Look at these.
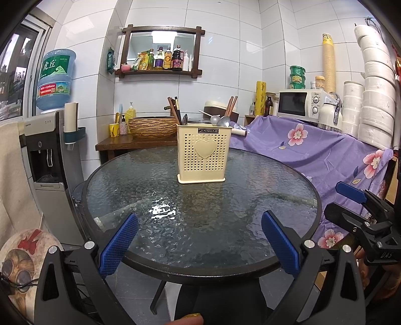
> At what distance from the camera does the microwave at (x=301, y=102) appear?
34.3 in
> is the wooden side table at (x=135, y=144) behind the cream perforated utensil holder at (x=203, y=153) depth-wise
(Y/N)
Y
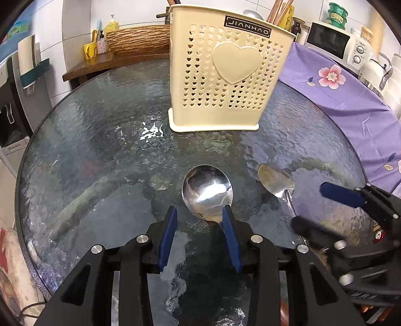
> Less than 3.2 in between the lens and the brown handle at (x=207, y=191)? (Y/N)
N
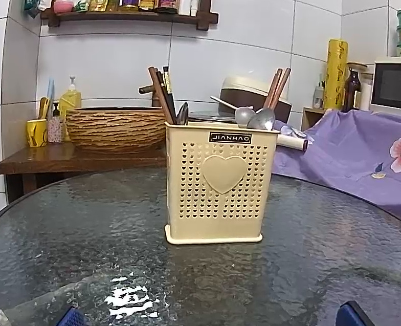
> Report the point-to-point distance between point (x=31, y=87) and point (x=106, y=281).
45.6 in
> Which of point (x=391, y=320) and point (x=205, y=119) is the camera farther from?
point (x=205, y=119)
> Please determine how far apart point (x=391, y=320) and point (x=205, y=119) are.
33.5 in
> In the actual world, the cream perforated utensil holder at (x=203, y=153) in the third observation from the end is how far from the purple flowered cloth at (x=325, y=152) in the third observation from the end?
27.7 in
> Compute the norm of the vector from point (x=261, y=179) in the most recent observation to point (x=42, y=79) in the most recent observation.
47.8 in
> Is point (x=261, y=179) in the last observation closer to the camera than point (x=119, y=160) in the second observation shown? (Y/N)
N
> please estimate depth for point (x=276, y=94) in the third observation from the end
46.0 in
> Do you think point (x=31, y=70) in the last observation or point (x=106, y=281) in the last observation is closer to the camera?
point (x=106, y=281) in the last observation
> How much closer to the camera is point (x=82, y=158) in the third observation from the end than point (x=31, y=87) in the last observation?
12.4 in
